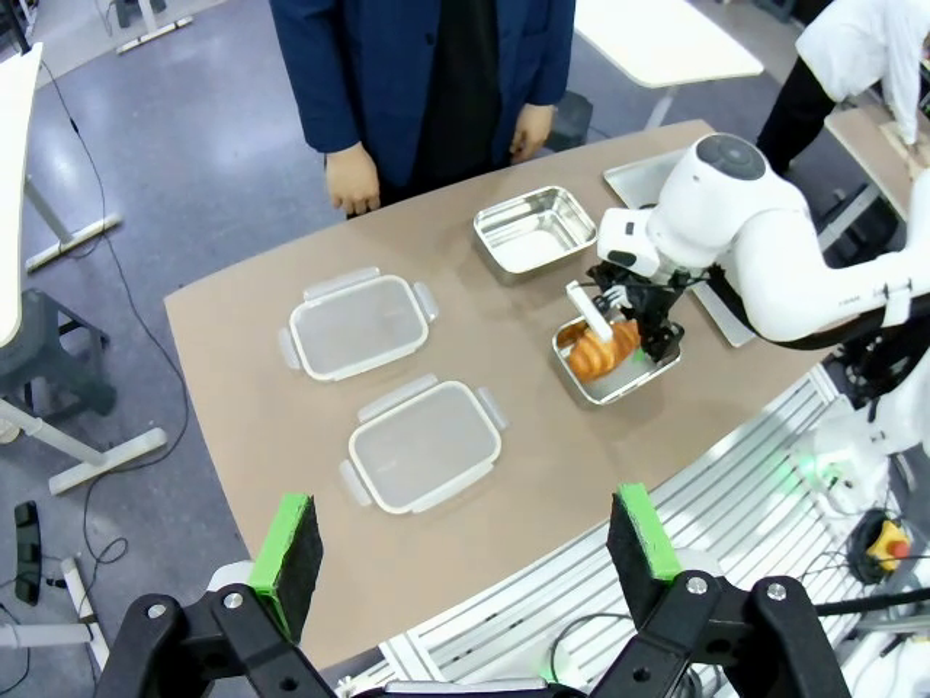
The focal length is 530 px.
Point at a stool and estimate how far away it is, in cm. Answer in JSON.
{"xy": [37, 355], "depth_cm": 115.0}
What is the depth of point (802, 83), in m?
1.615
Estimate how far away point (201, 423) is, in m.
0.678
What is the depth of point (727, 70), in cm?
121.7
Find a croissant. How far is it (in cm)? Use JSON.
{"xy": [592, 359], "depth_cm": 74.2}
